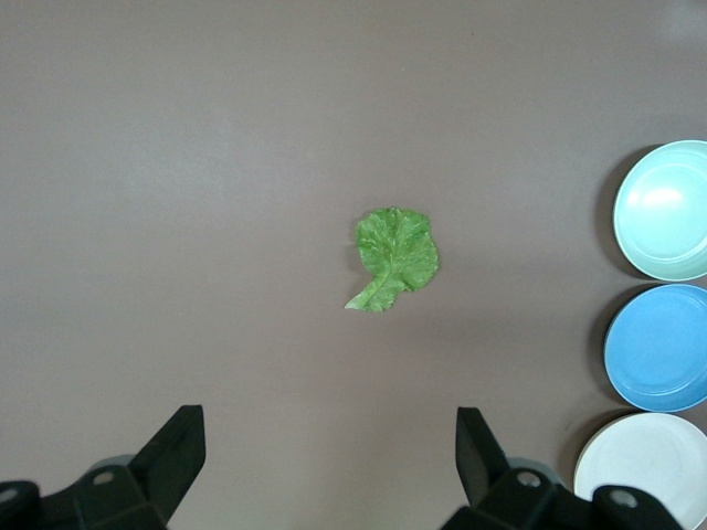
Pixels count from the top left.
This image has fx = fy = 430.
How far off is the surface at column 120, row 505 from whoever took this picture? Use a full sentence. Relative to the camera, the surface at column 120, row 505 sits at a depth of 9.2 centimeters.
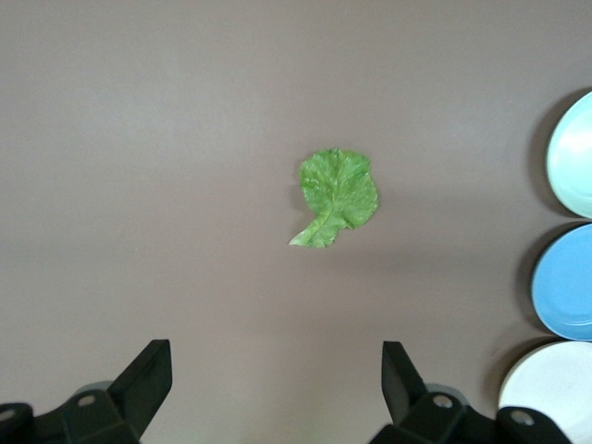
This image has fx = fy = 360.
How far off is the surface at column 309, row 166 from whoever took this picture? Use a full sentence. Relative to the camera, the surface at column 309, row 166 sits at a depth of 53.1 centimeters.
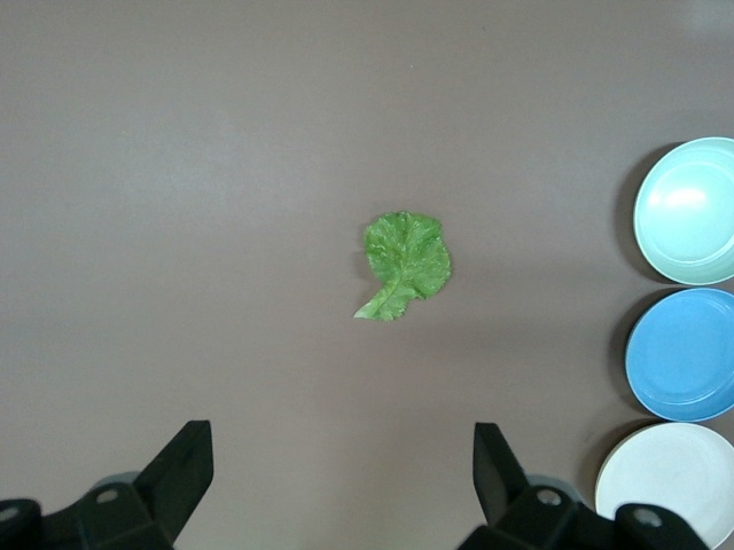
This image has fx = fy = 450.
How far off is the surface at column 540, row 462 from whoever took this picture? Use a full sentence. Relative to the camera, the surface at column 540, row 462 sits at a depth of 66.5 centimeters.
